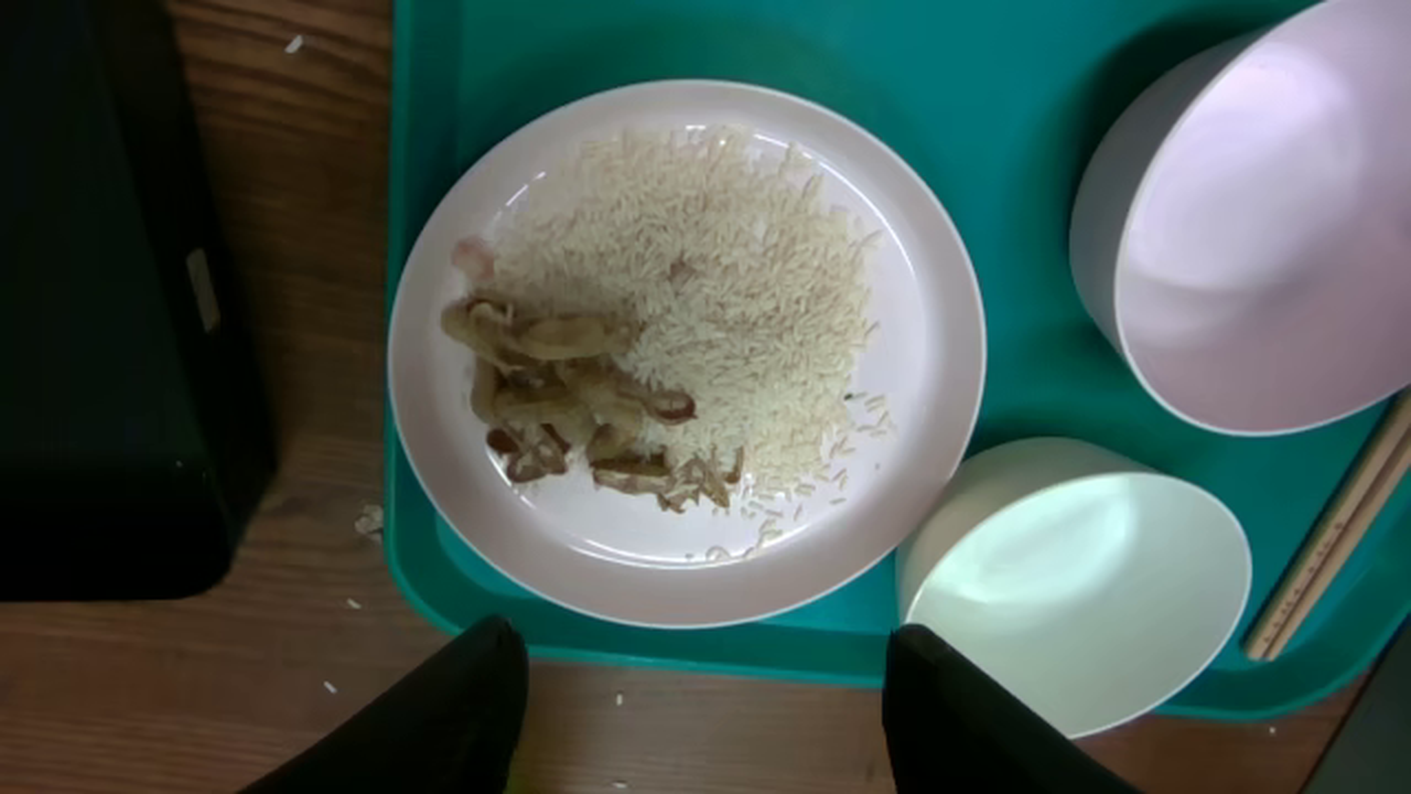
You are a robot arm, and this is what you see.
Of the rice near (673,234) and the white plate near (614,559), the camera is closer to the rice.
Width-wise, the white plate near (614,559) comes in at 0.18 m.
The segment joining the rice near (673,234) and the teal tray near (986,84) has a length of 0.10 m.
Of the bowl near (1074,561) and the teal tray near (986,84), the more remote from the camera is the bowl.
